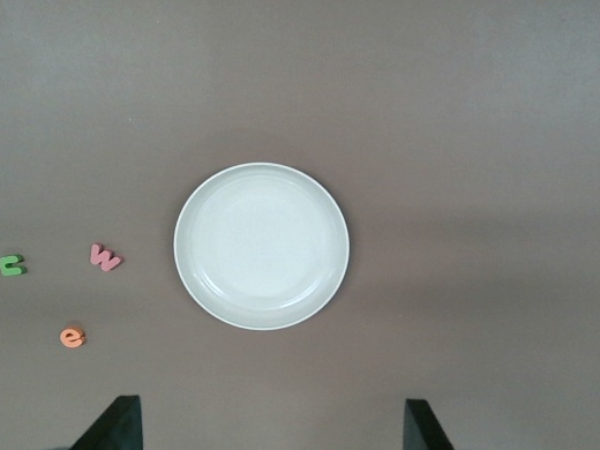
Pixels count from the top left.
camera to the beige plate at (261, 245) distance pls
Somewhere near 52.4 centimetres.
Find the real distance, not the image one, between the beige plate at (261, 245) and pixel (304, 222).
Close to 5.7 centimetres.
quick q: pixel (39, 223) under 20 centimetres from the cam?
no
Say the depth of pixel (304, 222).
Depth: 51.7 centimetres.
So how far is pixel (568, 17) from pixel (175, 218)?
It's about 48.2 centimetres.
